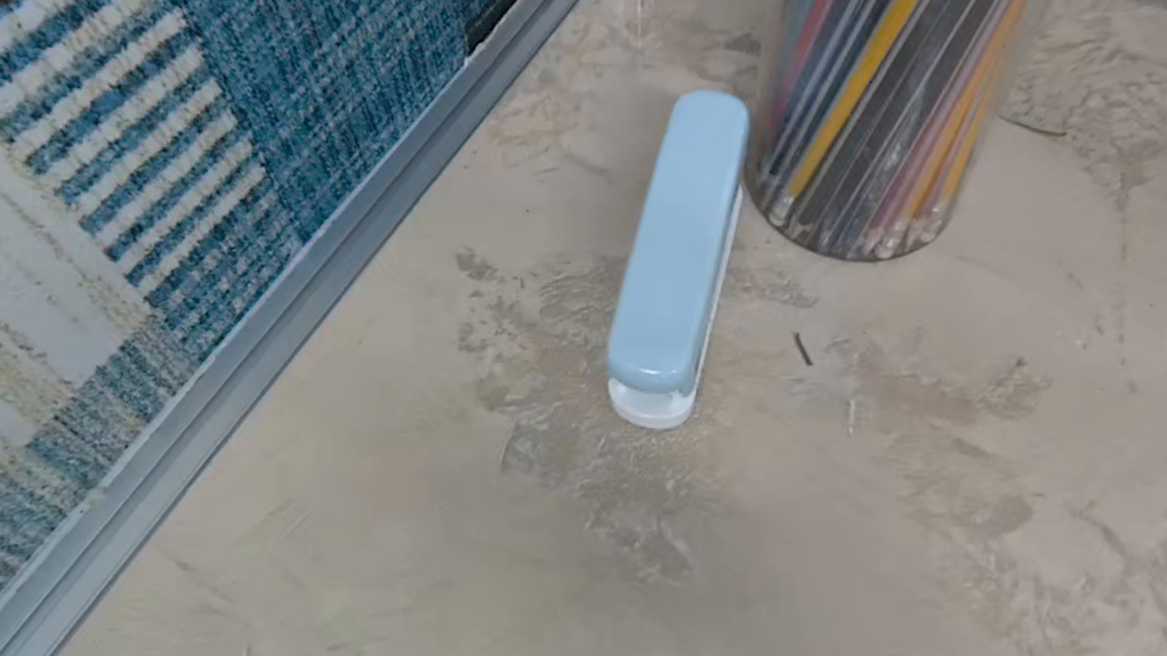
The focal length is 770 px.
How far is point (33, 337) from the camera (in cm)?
26.2
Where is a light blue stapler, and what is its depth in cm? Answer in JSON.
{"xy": [678, 252], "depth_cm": 25.4}
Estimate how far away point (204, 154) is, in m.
0.290
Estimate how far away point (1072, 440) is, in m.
0.259
